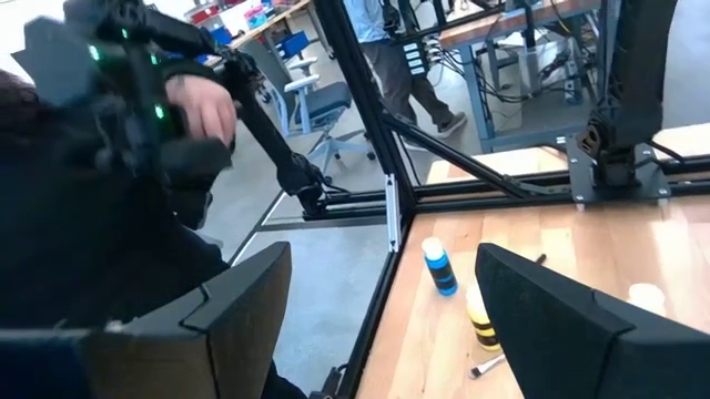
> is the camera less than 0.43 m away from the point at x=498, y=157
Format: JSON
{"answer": false}
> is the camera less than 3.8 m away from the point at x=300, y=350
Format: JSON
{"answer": true}
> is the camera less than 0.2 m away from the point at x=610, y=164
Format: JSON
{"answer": false}
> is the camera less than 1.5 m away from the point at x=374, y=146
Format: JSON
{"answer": true}
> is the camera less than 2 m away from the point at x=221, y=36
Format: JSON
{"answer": false}
